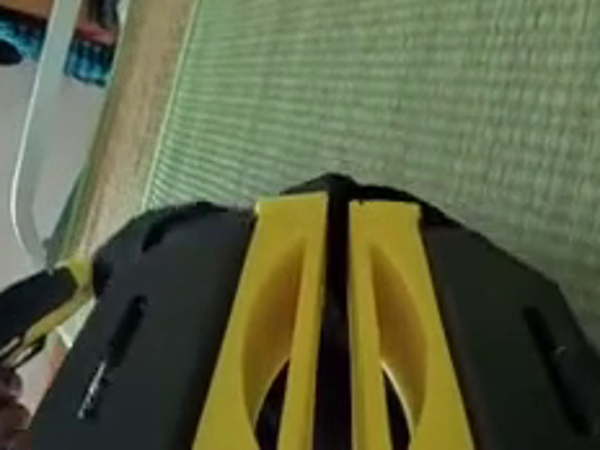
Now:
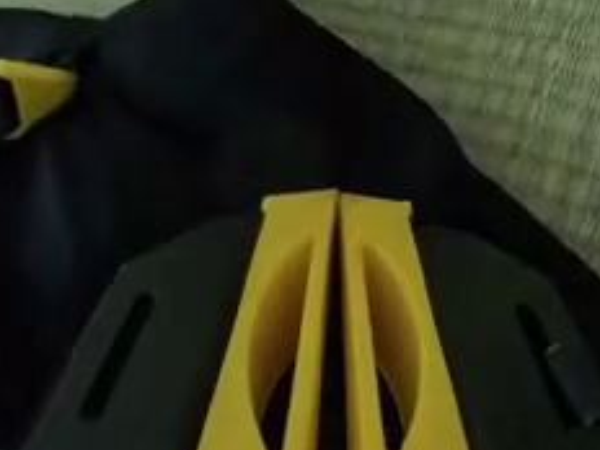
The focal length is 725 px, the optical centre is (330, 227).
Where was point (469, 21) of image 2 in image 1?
out of view
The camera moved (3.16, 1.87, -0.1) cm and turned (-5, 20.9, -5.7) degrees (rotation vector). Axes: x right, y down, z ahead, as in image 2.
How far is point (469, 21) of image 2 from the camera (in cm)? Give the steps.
In image 1: out of view, so can't triangulate
Depth ≈ 20.7 cm
